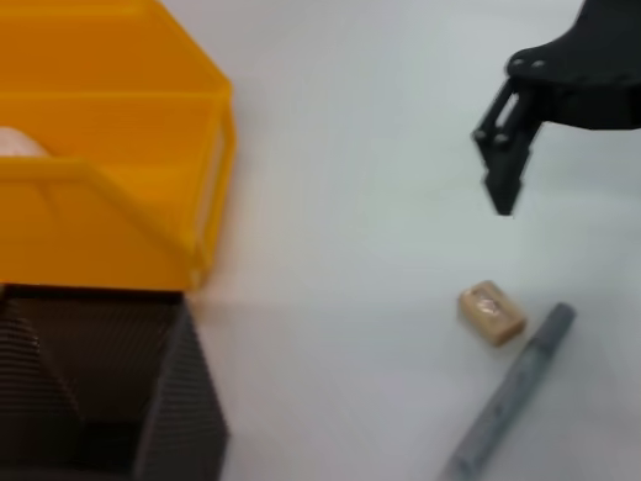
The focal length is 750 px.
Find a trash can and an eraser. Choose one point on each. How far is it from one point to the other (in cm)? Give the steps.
Trash can: pixel (112, 151), depth ≈ 48.6 cm
Eraser: pixel (492, 315), depth ≈ 40.1 cm
Gap across the image ≈ 25.1 cm
Depth gap = 48.6 − 40.1 = 8.5 cm
Total distance = √(gap across the image² + depth gap²) = √(25.1² + 8.5²) = 26.5 cm
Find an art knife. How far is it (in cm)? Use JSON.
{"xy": [506, 398], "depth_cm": 36.5}
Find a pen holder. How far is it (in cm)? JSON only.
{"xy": [100, 398], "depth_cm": 34.7}
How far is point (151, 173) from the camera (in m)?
0.49
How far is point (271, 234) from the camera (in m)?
0.46
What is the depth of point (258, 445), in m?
0.36
